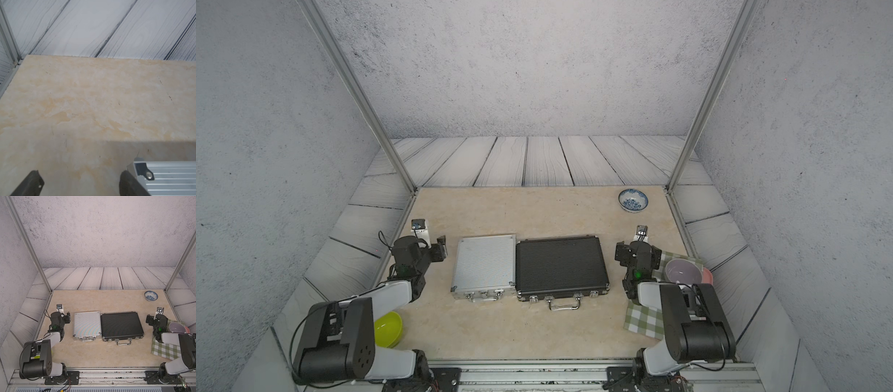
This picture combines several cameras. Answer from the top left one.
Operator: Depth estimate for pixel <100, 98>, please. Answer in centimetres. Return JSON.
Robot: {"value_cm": 29.4}
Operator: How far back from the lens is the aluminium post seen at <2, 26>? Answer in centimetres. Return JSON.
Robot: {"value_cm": 30.6}
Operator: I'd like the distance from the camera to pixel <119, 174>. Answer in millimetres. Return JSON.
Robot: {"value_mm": 198}
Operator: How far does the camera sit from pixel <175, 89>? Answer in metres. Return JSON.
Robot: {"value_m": 0.347}
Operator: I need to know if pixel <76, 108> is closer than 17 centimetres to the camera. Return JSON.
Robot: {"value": false}
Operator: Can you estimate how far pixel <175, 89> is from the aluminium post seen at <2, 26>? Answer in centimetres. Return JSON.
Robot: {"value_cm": 47.1}
